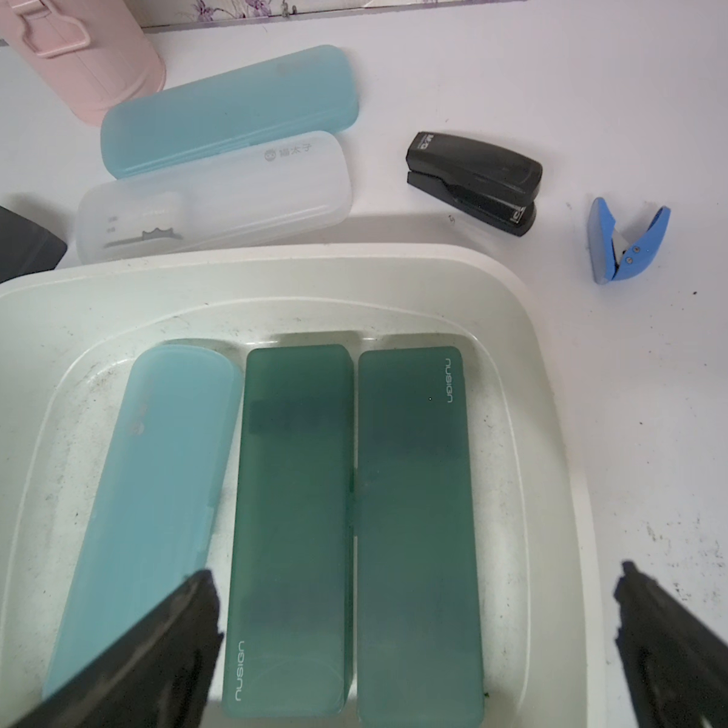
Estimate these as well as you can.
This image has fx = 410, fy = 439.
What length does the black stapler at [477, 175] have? 0.101 m
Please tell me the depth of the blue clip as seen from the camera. 0.286 m
